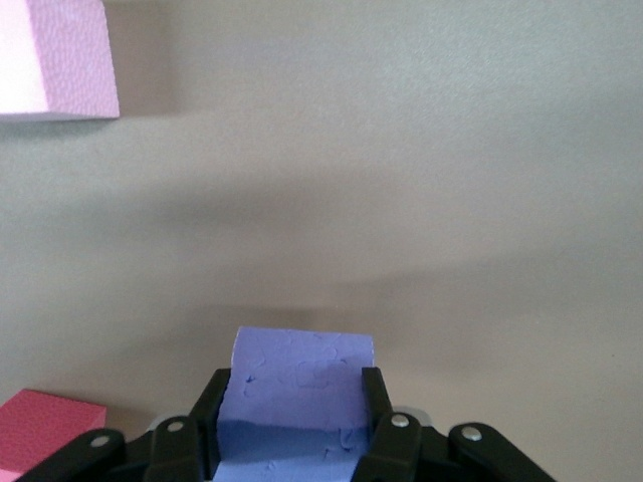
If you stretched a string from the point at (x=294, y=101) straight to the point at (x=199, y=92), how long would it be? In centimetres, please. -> 5.4 centimetres
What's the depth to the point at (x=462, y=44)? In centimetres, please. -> 20.6 centimetres
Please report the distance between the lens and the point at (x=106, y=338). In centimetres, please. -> 25.7 centimetres
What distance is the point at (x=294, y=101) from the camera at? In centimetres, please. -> 21.6 centimetres
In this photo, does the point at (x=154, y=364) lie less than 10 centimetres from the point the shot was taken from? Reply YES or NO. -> NO
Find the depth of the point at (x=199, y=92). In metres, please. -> 0.216 metres
